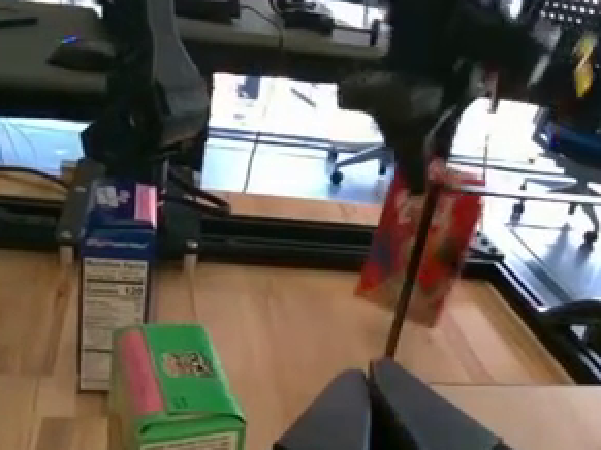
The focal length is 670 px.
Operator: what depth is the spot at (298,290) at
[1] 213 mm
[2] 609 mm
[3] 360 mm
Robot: 2
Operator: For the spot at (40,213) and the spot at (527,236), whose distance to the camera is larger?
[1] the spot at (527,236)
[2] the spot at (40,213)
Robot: 1
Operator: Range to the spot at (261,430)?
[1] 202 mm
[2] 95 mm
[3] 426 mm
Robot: 3
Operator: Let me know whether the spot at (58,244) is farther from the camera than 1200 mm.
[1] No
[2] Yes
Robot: 1
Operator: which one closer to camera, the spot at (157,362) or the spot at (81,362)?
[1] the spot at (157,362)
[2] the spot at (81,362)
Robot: 1
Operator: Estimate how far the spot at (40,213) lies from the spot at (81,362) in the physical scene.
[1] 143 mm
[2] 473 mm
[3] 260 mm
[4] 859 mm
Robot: 3
